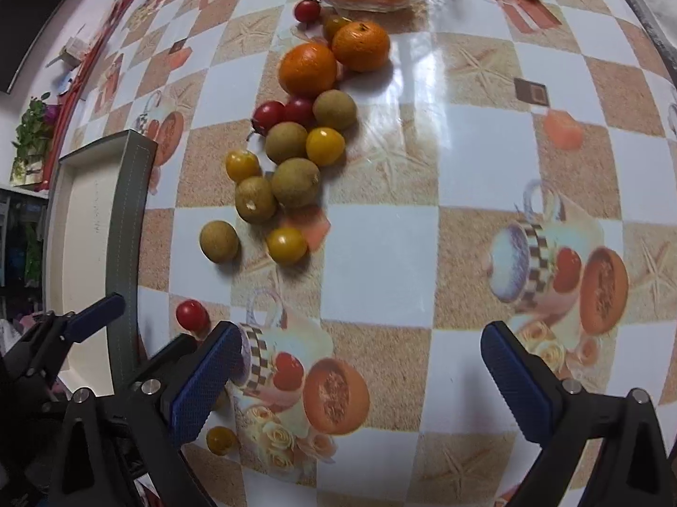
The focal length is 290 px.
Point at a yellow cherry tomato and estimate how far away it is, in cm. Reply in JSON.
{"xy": [286, 245], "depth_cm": 15.4}
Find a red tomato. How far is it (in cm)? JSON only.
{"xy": [192, 315], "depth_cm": 16.4}
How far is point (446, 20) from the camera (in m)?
0.164
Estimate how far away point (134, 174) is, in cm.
18.2
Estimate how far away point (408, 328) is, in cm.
15.2
